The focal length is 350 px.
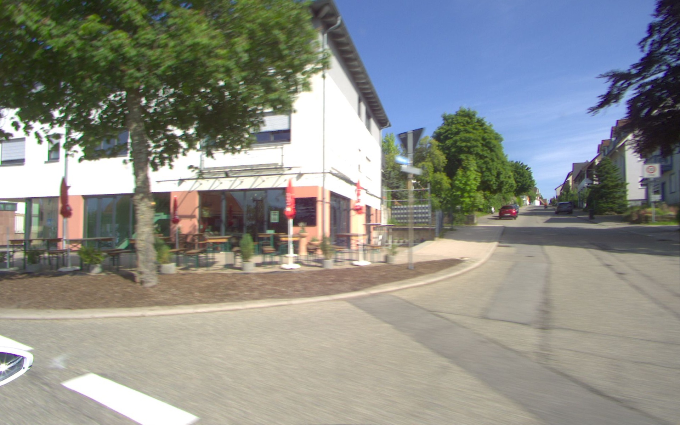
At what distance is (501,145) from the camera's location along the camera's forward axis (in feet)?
118

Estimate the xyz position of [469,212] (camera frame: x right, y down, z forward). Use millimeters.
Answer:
(10401, -519, 28105)

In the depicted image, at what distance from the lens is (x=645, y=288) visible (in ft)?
22.7

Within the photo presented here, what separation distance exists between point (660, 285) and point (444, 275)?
422 cm

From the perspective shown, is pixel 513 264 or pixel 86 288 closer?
pixel 86 288

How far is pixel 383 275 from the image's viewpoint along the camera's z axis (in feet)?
26.4

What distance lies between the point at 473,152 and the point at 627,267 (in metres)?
25.8

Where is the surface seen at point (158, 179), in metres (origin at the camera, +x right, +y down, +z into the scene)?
(-7.87, -1.64, 15.00)

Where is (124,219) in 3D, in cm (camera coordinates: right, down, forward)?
(-1367, 3, 2206)

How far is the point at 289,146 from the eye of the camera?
523 inches

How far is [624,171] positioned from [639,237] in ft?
98.2

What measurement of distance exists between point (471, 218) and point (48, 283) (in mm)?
26393

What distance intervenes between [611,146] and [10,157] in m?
62.0

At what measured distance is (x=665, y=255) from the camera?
429 inches

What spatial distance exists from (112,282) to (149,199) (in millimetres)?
1791

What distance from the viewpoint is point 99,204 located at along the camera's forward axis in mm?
15973

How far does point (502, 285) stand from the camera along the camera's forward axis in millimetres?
7444

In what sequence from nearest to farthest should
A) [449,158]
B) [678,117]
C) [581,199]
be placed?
[678,117] < [449,158] < [581,199]

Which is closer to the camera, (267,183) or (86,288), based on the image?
(86,288)

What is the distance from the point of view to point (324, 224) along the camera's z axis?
13092 mm

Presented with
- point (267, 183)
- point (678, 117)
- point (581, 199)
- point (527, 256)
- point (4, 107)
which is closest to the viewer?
point (4, 107)

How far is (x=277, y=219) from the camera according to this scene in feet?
64.9

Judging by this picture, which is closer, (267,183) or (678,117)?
(267,183)
